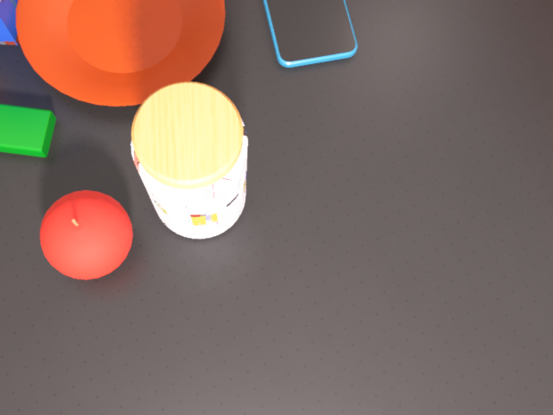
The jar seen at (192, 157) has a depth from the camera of forty centimetres.
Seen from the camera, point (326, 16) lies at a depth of fifty-eight centimetres.
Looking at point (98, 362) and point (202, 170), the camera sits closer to point (202, 170).
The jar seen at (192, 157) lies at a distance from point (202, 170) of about one centimetre.
